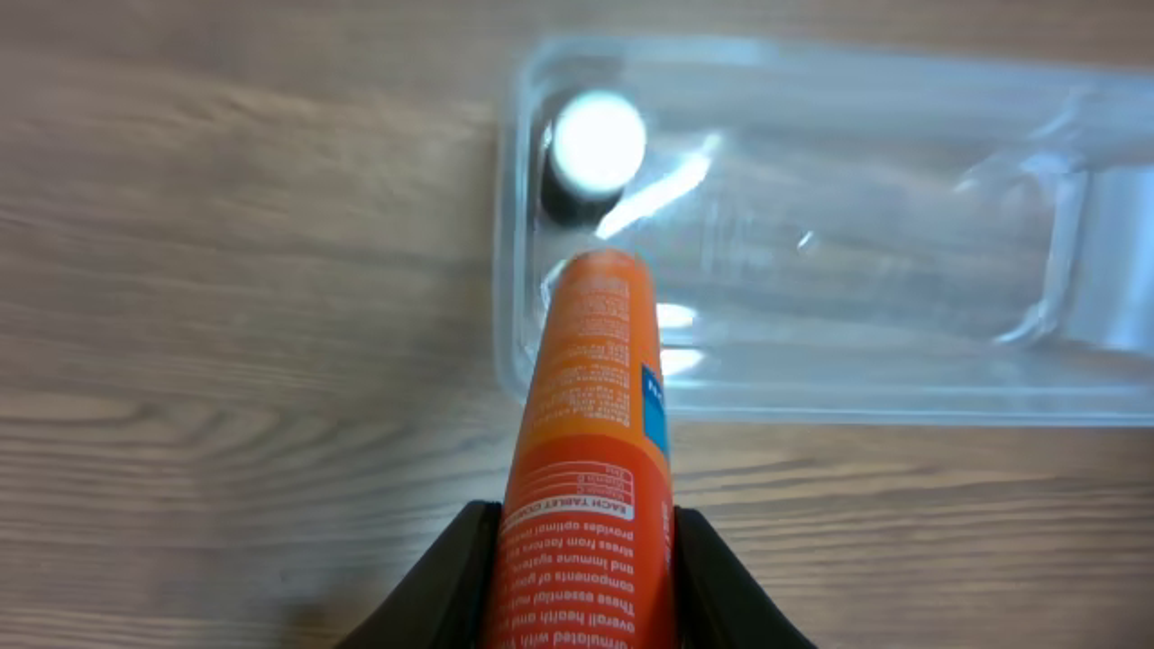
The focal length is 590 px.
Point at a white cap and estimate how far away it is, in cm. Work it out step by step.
Location: (599, 127)
Endpoints: (590, 199), (605, 90)
Apparent size = √((605 - 590)² + (199 - 90)²) = 110 px
Real size ≈ 3.3 cm
Depth = focal length · real size / apparent size = 590 · 3.3 / 110 = 17.7 cm
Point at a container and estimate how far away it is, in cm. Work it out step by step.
Location: (884, 210)
Endpoints: (823, 421), (827, 46)
Apparent size = √((827 - 823)² + (421 - 46)²) = 375 px
Real size ≈ 19.8 cm
Depth = focal length · real size / apparent size = 590 · 19.8 / 375 = 31.2 cm
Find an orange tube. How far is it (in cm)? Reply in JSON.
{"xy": [583, 577], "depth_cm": 7.1}
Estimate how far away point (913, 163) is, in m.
0.306
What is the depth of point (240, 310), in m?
0.289
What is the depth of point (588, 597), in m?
0.069
